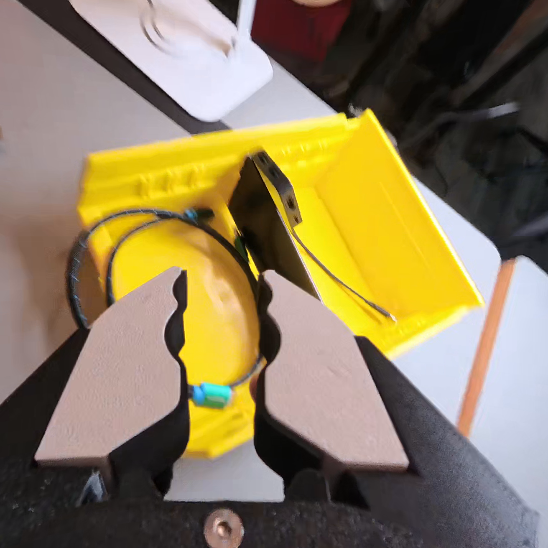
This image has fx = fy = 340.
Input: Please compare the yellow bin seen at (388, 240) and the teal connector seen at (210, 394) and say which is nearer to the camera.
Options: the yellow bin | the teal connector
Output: the teal connector
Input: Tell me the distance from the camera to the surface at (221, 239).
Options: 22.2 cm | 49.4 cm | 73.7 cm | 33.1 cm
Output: 33.1 cm
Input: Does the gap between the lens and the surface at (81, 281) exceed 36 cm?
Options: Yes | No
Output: No
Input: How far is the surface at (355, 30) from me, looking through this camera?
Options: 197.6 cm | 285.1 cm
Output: 197.6 cm
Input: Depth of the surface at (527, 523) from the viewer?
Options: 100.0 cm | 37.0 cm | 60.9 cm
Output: 37.0 cm
